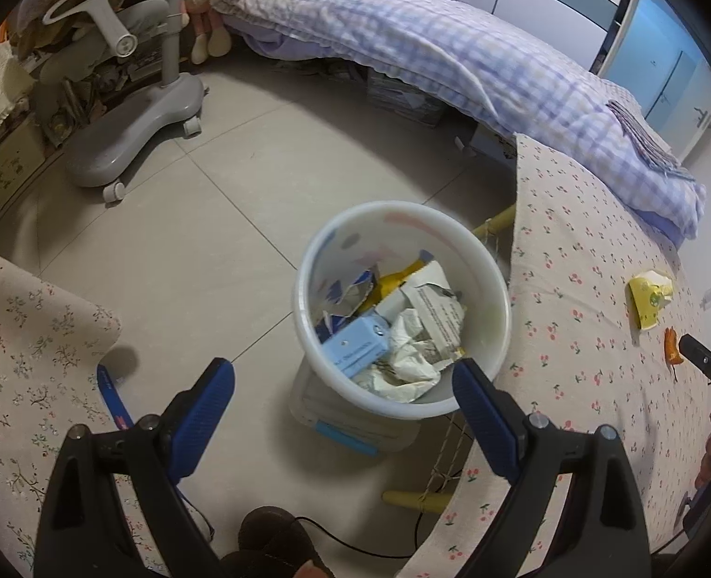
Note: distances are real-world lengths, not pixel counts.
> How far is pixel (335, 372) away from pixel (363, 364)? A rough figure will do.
Roughly 4 cm
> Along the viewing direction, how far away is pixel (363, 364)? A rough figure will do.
Roughly 22 cm
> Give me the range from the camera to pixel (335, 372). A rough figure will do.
Roughly 18 cm
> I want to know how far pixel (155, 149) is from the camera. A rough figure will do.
Roughly 66 cm
